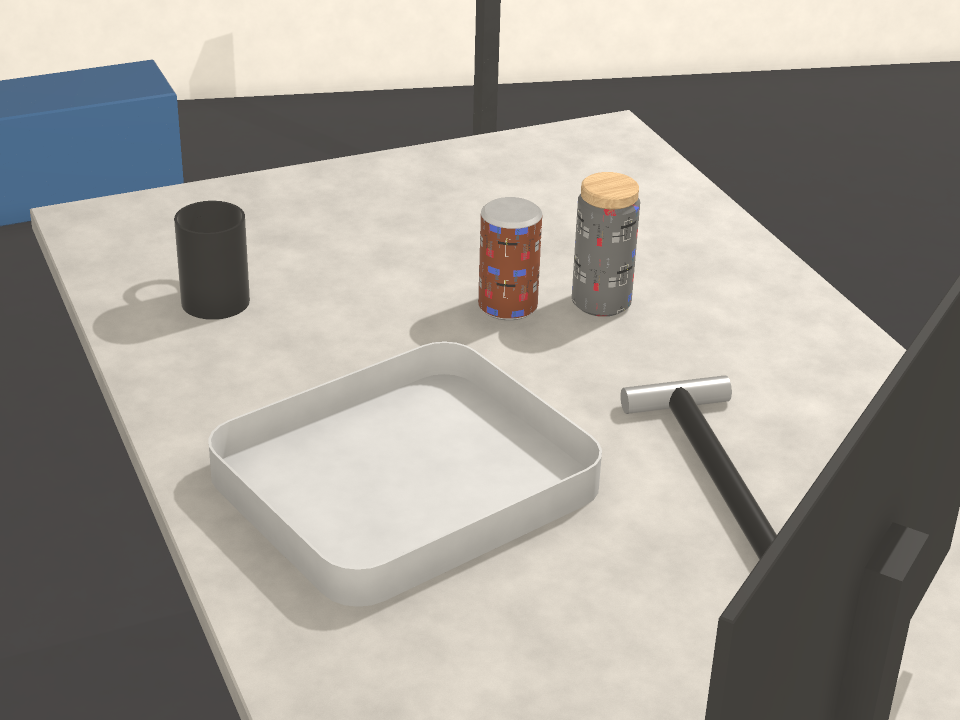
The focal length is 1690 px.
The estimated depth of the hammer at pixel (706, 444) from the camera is 163cm.
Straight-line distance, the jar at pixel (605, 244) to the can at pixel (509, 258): 10cm.
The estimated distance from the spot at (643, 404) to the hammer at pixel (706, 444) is 10cm.
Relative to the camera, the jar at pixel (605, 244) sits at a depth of 181cm.
